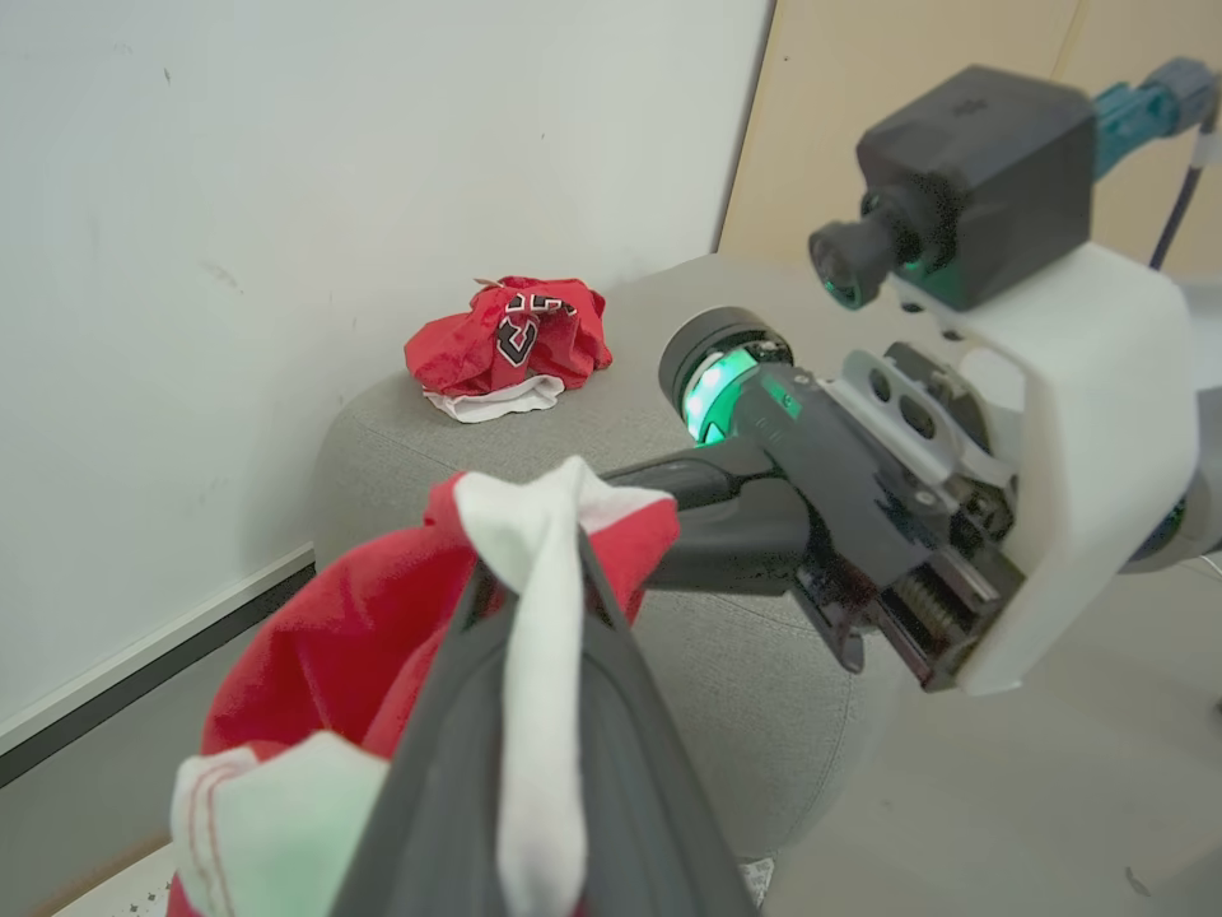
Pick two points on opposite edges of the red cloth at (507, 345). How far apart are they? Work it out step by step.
Real size ≈ 9.8 cm
Edges: (503, 278), (510, 385)
Size in the image = √((510 - 503)² + (385 - 278)²) = 107 px
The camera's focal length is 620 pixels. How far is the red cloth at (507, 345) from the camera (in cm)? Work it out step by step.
Depth = focal length · real size / size in the image = 620 · 9.8 / 107 = 56.8 cm
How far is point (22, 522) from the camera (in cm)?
53.4
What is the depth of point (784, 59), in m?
1.300
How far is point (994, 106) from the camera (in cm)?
10.7
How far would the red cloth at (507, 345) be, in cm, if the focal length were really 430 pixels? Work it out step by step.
Depth = focal length · real size / size in the image = 430 · 9.8 / 107 = 39.4 cm
